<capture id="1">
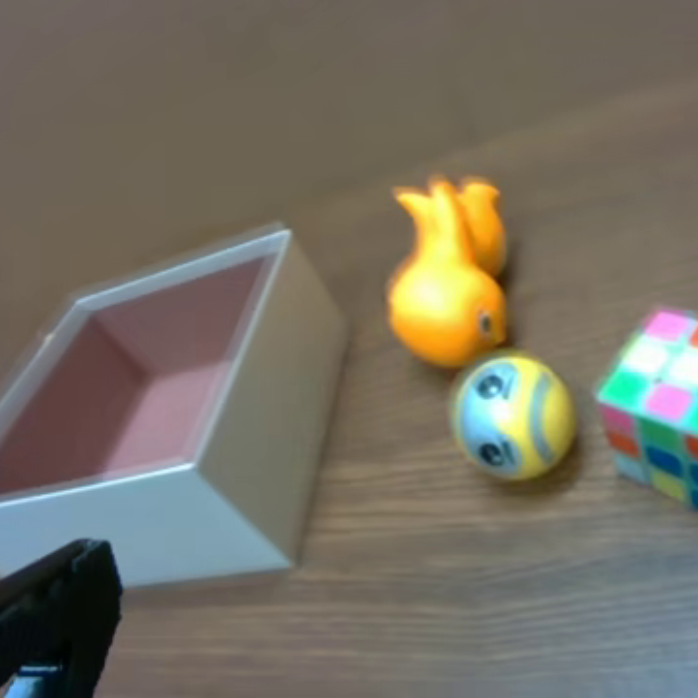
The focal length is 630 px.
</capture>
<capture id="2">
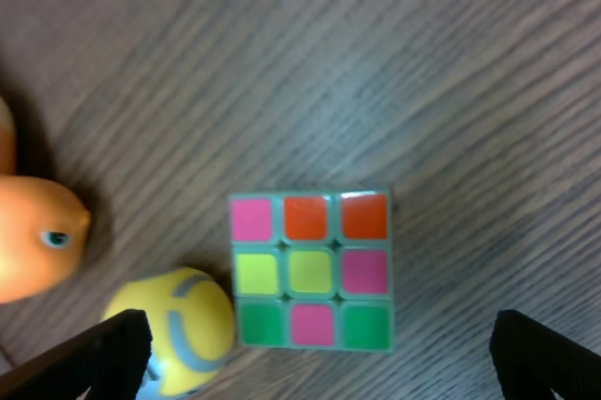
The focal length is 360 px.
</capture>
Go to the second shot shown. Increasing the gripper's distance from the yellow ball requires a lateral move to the right.
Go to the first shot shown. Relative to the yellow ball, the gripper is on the left.
